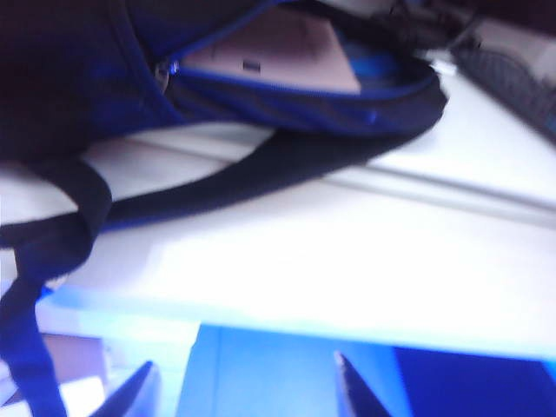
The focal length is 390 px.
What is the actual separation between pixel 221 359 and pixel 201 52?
0.84 m

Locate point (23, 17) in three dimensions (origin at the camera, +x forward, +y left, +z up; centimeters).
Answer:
(22.3, 14.9, 10.9)

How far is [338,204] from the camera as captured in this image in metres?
0.39

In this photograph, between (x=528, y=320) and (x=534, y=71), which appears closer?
(x=528, y=320)

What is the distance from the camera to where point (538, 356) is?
342 mm

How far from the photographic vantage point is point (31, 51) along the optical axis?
0.763ft

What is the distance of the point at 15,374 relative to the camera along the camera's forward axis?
23.8cm

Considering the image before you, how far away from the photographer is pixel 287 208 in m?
0.36

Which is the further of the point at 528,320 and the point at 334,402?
the point at 334,402

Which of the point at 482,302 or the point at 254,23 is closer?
the point at 482,302

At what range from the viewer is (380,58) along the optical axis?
47.0cm

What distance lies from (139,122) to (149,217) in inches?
2.63

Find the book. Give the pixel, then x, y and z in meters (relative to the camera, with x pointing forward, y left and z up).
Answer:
(274, 52), at (0.369, 0.011, 0.146)

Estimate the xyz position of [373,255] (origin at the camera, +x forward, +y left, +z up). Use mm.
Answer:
(350, -78, -41)

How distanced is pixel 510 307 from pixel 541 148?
25.8 centimetres

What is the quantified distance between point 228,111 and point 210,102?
0.01 metres

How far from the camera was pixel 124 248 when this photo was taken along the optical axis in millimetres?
278

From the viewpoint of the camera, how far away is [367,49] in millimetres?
488
